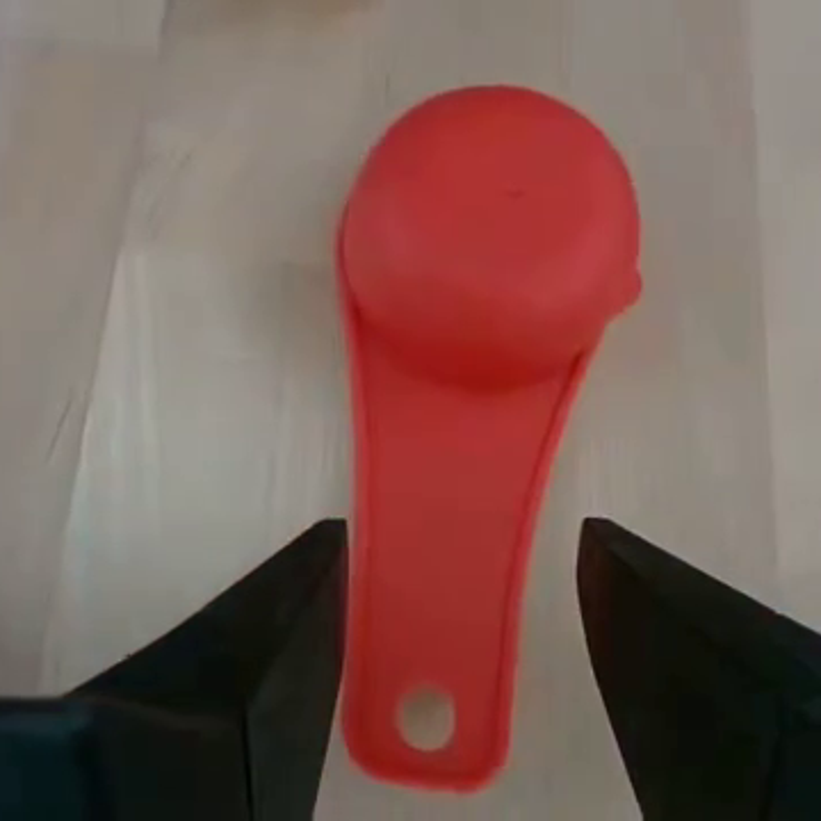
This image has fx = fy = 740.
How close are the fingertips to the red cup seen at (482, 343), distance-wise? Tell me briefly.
4.4 centimeters away.
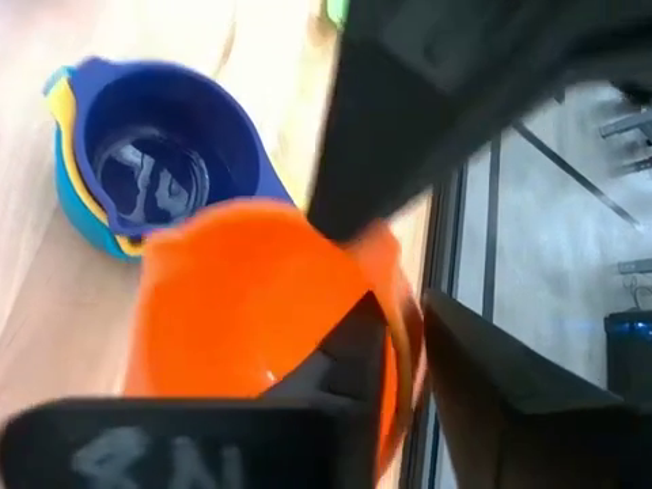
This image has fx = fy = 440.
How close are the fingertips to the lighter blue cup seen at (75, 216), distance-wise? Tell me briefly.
14.6 centimeters away.
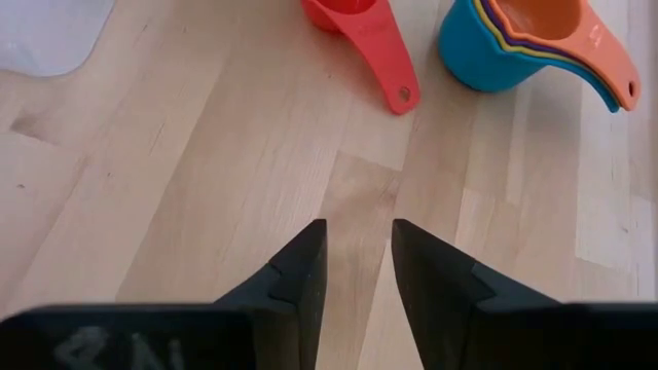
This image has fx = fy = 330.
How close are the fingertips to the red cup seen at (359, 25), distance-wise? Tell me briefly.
17.3 centimeters away.
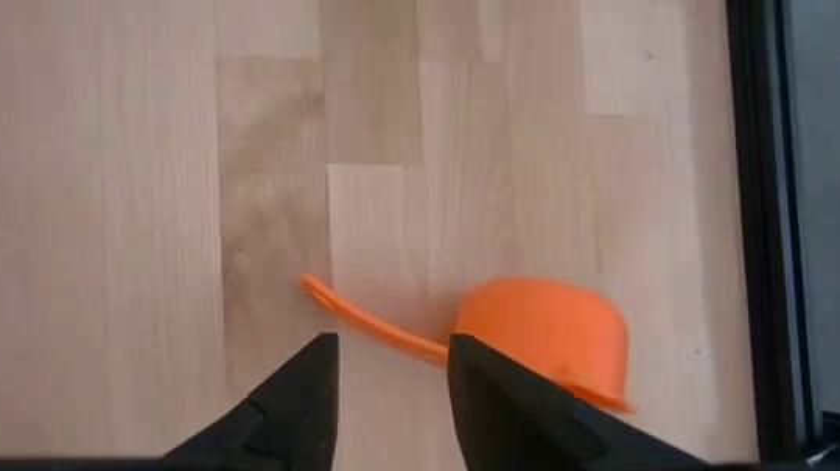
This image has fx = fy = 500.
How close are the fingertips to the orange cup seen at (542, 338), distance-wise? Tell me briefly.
9.4 centimeters away.
